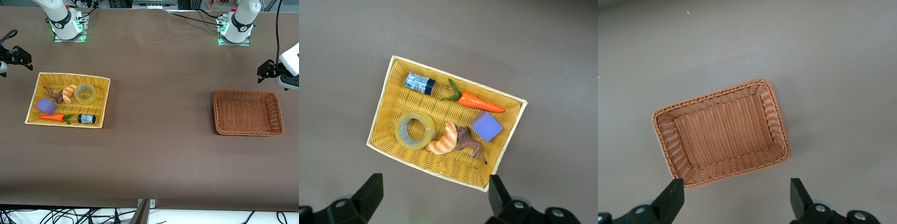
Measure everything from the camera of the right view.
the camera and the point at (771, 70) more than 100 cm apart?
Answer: no
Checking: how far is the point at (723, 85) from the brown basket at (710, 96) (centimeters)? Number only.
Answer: 7.3
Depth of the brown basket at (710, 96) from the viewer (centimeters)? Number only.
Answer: 48.6
